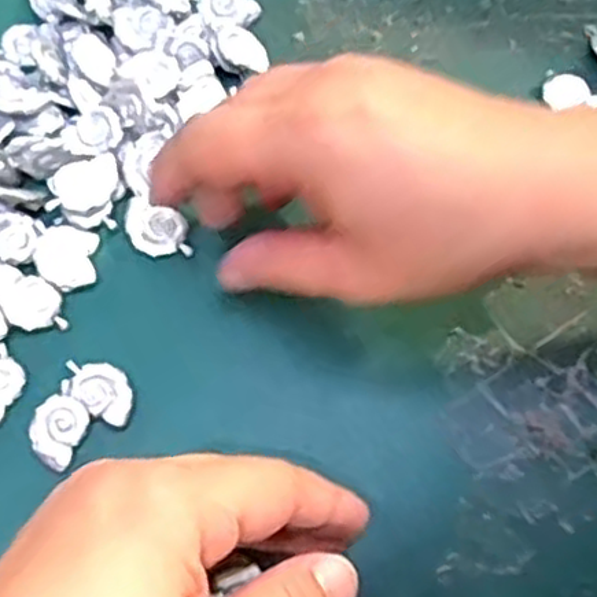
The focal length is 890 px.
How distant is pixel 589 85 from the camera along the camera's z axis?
1.166 feet

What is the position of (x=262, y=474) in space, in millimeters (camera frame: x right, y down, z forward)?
(-9, 45, 228)

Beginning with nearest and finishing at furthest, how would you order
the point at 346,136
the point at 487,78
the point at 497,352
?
the point at 346,136
the point at 497,352
the point at 487,78

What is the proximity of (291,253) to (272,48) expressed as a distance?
0.383ft

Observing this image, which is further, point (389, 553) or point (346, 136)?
point (389, 553)

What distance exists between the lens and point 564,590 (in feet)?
0.961

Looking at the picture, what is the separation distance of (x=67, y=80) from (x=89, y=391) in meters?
0.120

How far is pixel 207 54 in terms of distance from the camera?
338mm

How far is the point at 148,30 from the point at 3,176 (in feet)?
0.261

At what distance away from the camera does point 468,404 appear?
1.025 feet

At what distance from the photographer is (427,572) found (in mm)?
291

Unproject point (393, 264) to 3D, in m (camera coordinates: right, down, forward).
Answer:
(0.026, -0.010, 0.253)

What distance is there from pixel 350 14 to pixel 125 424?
189 mm

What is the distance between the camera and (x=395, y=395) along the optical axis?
0.311 meters

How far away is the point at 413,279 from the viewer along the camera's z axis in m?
0.254

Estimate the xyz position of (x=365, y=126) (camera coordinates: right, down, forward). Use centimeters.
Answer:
(1.8, -4.6, 24.0)

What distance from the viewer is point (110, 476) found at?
0.689ft

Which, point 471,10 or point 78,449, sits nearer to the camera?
point 78,449

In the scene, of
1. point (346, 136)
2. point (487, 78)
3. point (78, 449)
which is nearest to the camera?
point (346, 136)

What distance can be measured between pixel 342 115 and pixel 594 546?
0.167 meters

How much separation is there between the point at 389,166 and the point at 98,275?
12.2 centimetres

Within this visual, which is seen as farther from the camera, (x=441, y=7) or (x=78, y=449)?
(x=441, y=7)

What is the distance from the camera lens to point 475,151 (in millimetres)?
243
